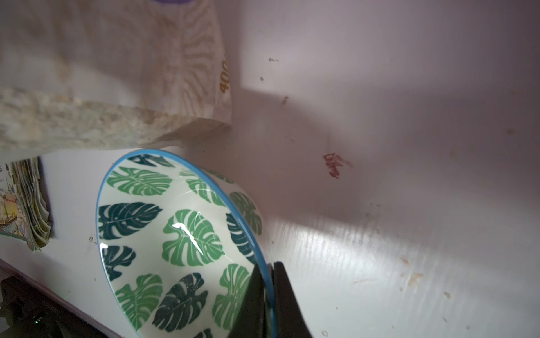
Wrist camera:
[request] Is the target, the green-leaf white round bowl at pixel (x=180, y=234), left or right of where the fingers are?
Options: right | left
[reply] left
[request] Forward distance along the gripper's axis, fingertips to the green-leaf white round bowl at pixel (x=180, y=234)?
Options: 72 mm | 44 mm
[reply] 44 mm
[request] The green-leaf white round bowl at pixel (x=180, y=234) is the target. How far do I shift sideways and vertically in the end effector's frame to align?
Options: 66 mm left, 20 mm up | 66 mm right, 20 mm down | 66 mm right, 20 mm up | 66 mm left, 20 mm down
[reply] 66 mm left, 20 mm down
